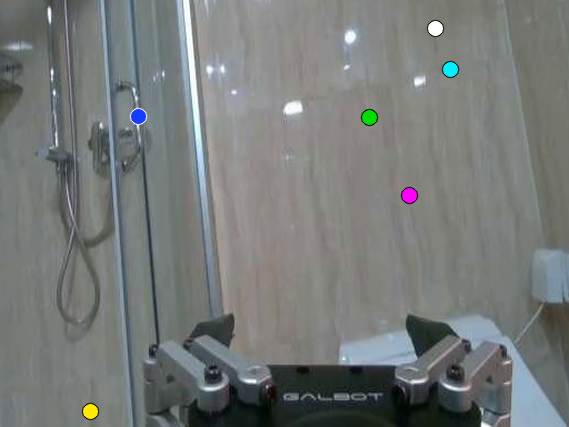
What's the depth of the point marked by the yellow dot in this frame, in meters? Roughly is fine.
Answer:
~1.3 meters
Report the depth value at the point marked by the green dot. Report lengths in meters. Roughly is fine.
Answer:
~1.3 meters
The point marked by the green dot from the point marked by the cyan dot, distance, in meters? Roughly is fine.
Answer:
~0.3 meters
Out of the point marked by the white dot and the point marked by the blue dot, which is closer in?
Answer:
the point marked by the blue dot
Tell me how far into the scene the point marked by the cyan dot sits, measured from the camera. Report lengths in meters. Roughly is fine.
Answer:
~1.2 meters
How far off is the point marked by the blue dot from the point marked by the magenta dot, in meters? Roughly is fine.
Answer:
~0.9 meters
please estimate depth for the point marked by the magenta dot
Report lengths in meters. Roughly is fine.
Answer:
~1.2 meters
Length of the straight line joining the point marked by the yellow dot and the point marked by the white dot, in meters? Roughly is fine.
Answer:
~1.6 meters
